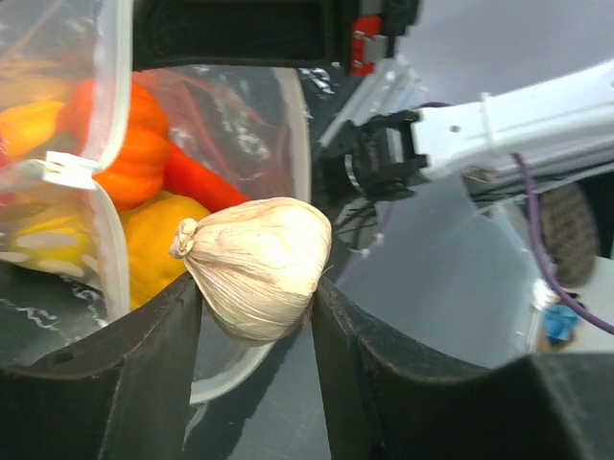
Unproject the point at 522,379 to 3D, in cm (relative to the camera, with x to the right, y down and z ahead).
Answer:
(1.9, 1.3, 3.8)

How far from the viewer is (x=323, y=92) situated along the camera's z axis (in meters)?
0.57

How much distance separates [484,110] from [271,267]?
1.107ft

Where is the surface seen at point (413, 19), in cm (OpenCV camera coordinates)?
(3.1, -6.2, 12.6)

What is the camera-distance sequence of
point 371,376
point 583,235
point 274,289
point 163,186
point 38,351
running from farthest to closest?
point 583,235
point 38,351
point 163,186
point 274,289
point 371,376

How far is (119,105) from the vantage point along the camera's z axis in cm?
12.8

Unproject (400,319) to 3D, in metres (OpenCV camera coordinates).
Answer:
(0.129, 0.126, 0.598)

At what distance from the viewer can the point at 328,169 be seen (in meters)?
0.51

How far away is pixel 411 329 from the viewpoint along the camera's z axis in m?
0.61

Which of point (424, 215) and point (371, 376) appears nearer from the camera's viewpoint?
point (371, 376)

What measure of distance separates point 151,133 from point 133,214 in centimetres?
4.9

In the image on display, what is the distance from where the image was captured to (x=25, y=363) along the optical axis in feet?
0.99

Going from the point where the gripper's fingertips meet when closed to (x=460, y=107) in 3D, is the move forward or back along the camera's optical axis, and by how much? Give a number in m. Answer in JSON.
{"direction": "forward", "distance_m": 0.253}

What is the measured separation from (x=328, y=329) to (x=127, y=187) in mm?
168

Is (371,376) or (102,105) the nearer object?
(371,376)

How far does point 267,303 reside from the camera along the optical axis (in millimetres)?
128

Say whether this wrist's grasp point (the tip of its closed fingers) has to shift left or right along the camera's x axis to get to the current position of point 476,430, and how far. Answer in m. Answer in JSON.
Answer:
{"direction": "right", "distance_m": 0.037}

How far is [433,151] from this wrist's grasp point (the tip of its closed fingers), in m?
0.31

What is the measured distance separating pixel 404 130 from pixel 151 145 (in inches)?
10.60

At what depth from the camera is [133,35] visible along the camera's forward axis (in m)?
0.14

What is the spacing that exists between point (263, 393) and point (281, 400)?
2.5cm

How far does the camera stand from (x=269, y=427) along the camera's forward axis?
43.4cm

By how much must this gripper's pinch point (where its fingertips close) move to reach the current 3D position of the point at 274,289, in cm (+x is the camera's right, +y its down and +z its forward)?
(0.9, -0.1, -2.1)

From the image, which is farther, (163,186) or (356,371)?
(163,186)

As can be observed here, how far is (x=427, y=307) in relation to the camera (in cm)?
64.2

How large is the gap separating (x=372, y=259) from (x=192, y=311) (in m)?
0.47

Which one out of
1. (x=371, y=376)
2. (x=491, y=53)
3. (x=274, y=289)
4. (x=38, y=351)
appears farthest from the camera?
(x=491, y=53)
